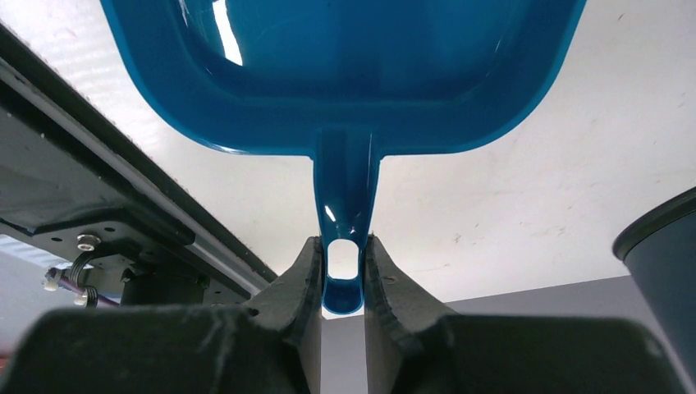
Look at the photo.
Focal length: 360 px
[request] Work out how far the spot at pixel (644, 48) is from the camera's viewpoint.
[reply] ~15.2 centimetres
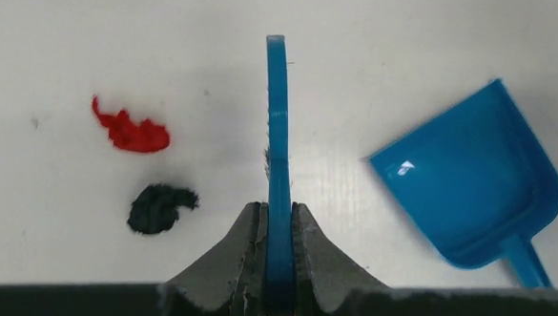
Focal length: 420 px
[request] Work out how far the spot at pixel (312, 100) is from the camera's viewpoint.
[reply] ~32.2 centimetres
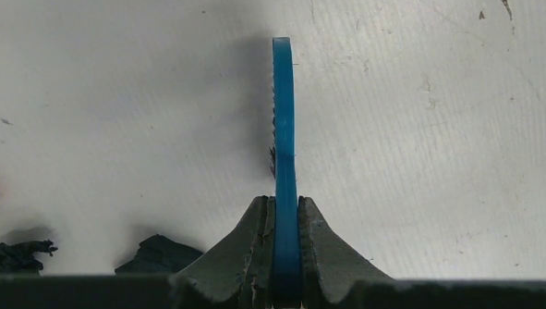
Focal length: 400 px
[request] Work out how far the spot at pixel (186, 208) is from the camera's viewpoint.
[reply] ~27.4 centimetres
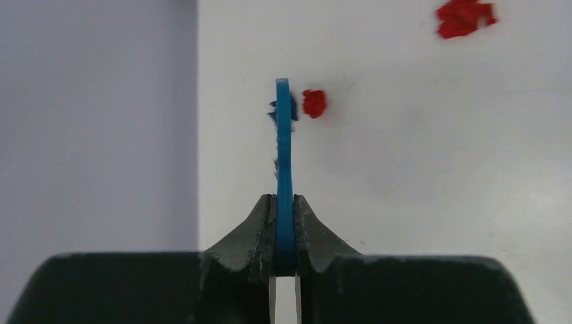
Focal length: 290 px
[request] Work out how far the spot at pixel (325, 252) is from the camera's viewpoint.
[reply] ~7.8 centimetres
